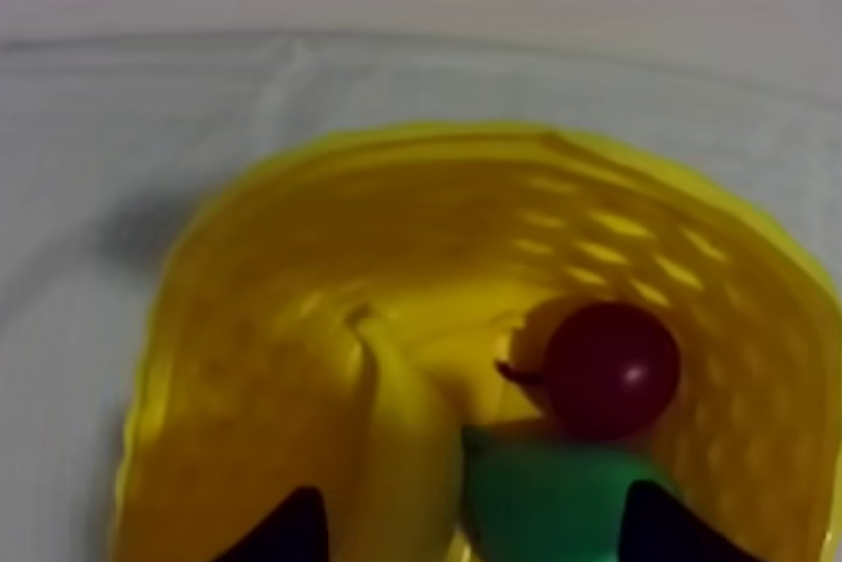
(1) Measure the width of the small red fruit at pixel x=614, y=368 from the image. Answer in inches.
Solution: roughly 2.1 inches
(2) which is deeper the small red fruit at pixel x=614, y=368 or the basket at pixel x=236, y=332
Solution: the small red fruit
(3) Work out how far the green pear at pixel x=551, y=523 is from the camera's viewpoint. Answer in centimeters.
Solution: roughly 20.7 centimeters
